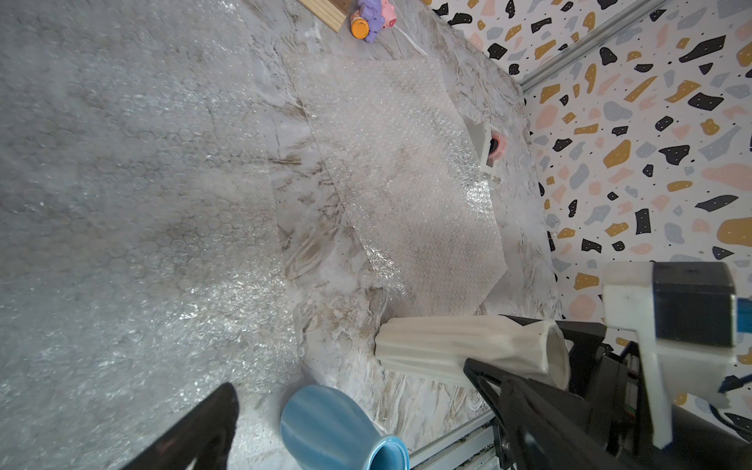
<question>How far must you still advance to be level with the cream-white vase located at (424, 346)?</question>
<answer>About 0.116 meters</answer>
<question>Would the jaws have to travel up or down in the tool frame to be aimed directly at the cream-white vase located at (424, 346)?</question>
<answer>Down</answer>
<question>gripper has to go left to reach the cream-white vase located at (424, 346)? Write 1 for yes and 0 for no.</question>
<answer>0</answer>
